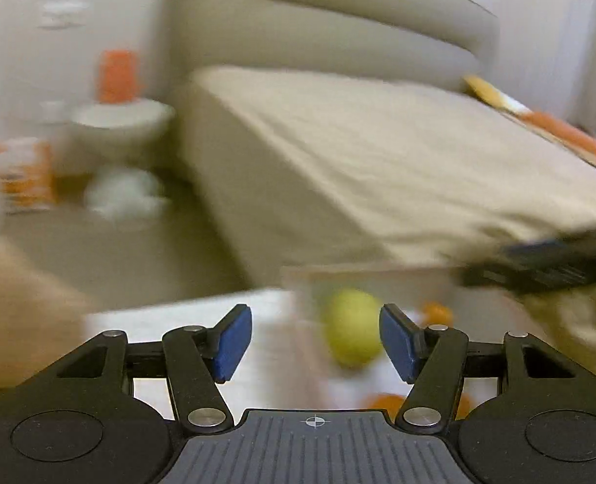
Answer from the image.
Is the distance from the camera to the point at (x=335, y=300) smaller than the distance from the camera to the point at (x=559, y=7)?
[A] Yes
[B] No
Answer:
A
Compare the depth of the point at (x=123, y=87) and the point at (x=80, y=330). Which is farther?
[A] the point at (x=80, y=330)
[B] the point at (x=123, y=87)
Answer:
B
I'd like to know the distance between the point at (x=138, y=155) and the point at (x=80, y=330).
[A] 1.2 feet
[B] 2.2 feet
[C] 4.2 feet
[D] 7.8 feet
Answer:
C
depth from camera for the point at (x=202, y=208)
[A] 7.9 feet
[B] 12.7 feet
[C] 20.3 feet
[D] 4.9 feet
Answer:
D
